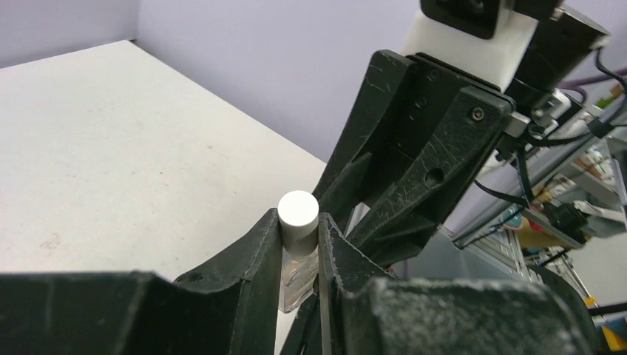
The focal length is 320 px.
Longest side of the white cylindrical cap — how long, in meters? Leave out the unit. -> 0.028
